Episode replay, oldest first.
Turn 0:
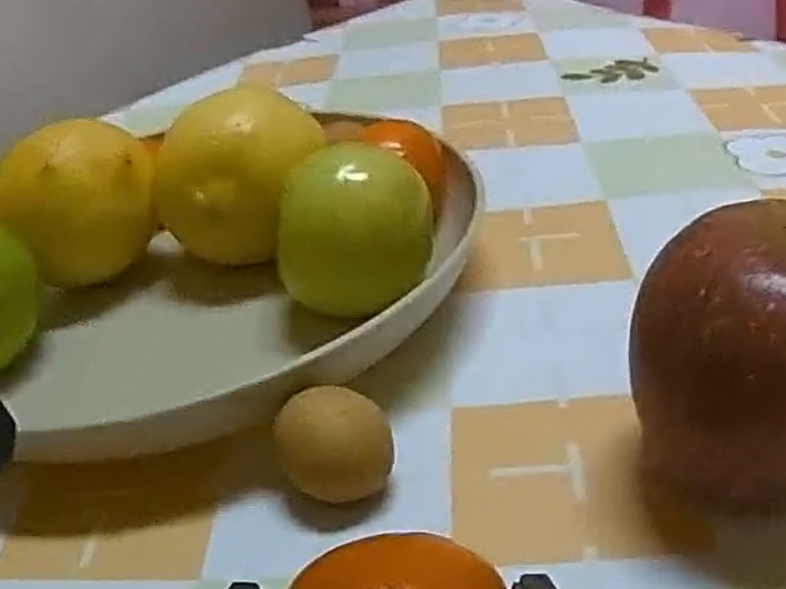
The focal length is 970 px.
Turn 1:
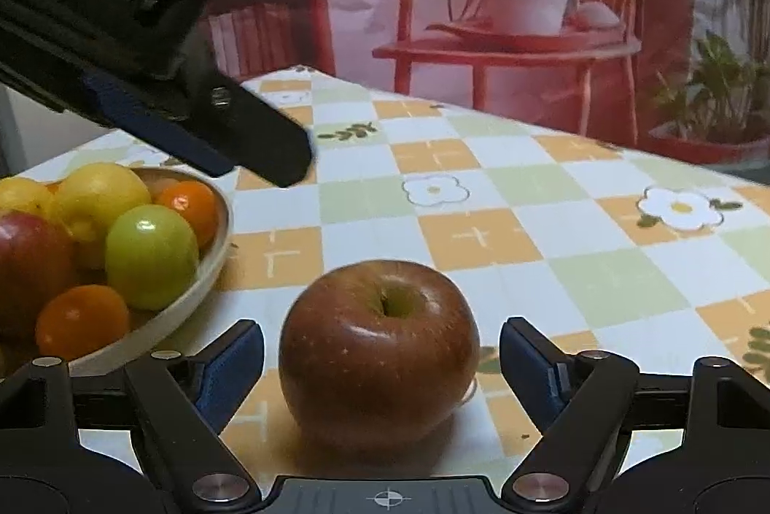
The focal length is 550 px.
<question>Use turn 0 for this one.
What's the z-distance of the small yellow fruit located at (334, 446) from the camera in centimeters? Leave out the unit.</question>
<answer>20.6</answer>
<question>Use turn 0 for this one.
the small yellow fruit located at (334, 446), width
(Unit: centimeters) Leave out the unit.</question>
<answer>2.6</answer>
